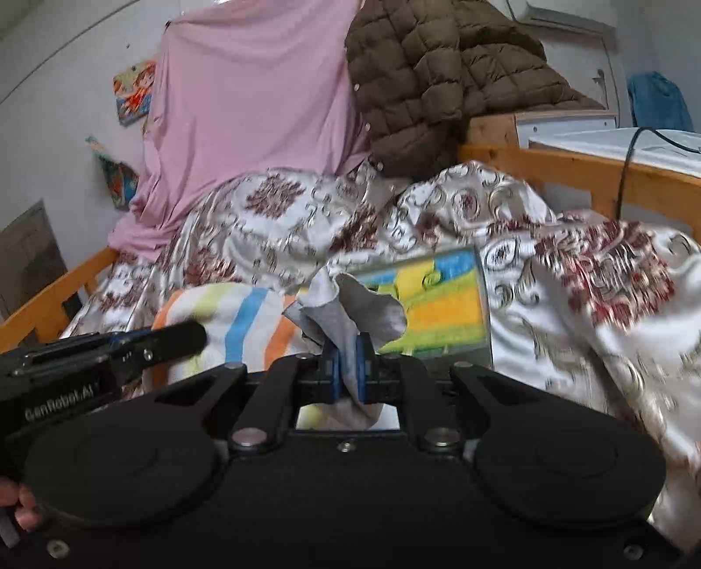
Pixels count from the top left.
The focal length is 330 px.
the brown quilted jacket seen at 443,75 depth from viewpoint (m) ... 0.714
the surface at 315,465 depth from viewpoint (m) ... 0.050
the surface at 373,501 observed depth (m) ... 0.041
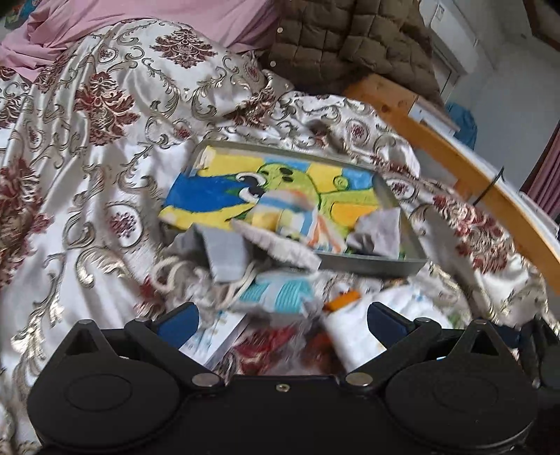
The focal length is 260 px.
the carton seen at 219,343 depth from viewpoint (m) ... 0.204
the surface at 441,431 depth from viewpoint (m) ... 0.035
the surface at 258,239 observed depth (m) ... 0.248
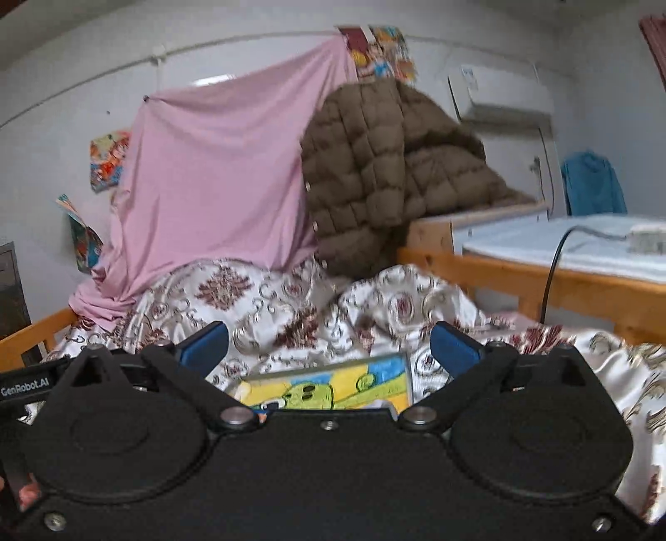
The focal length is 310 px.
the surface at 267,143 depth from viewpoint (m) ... 1.286
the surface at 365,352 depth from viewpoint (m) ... 0.615
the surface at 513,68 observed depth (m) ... 1.609
